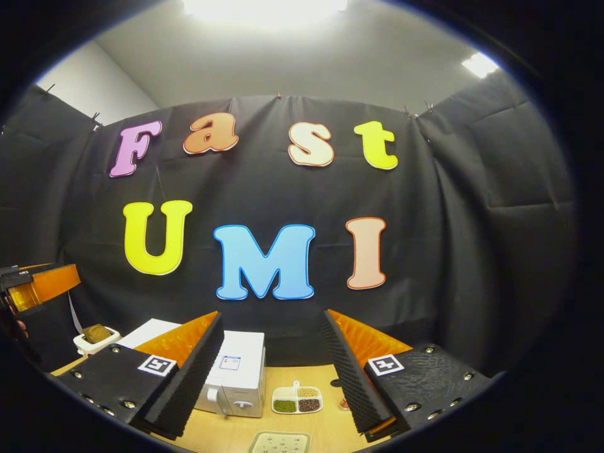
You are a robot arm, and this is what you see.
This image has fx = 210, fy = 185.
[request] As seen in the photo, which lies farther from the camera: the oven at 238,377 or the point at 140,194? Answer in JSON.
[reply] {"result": "point at 140,194"}
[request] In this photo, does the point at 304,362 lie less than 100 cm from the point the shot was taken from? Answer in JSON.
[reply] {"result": true}
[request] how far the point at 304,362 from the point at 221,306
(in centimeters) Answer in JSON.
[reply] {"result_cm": 41.0}
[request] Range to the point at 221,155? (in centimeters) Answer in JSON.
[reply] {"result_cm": 67.5}
